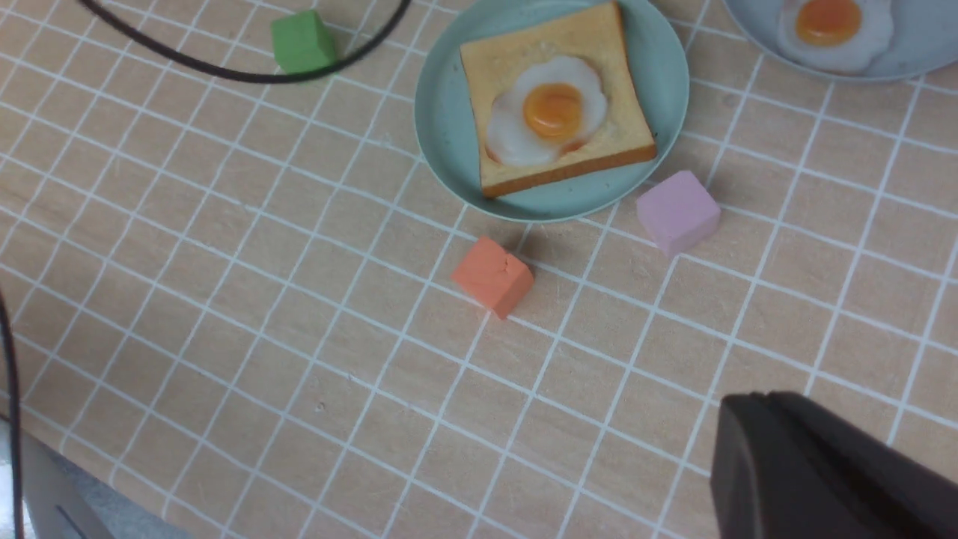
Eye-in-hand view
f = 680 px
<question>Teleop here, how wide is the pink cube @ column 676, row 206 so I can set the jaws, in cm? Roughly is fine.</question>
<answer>~4 cm</answer>
